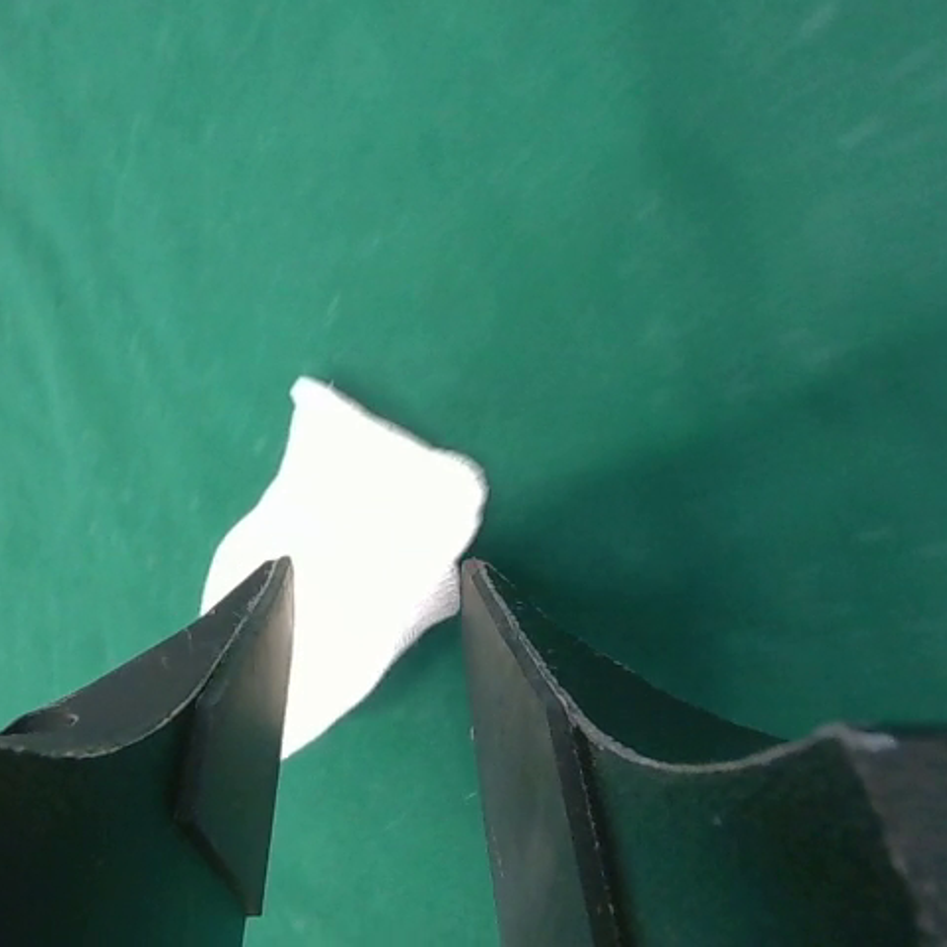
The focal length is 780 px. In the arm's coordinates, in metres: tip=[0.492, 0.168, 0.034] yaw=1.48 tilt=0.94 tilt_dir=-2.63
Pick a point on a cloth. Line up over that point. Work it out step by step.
Cloth: at (373, 511)
Spot straight below the gripper: (410, 567)
Offset right in the picture ≈ -0.008 m
Offset up in the picture ≈ 0.010 m
Picture right, in the arm's axes = (cos(yaw), sin(yaw)) = (cos(1.48), sin(1.48)) = (0.091, 0.996)
Picture up, in the arm's axes = (-sin(yaw), cos(yaw)) = (-0.996, 0.091)
Move = offset right × picture right + offset up × picture up = -0.008 × (0.091, 0.996) + 0.010 × (-0.996, 0.091) = (-0.011, -0.007) m
Target = tip + move = (0.492, 0.168) + (-0.011, -0.007) = (0.481, 0.161) m
Length of the move = √((-0.011)² + (-0.007)²) = 0.013 m
Lined up before the move (within 0.02 m)? 0.013 < 0.02, so yes
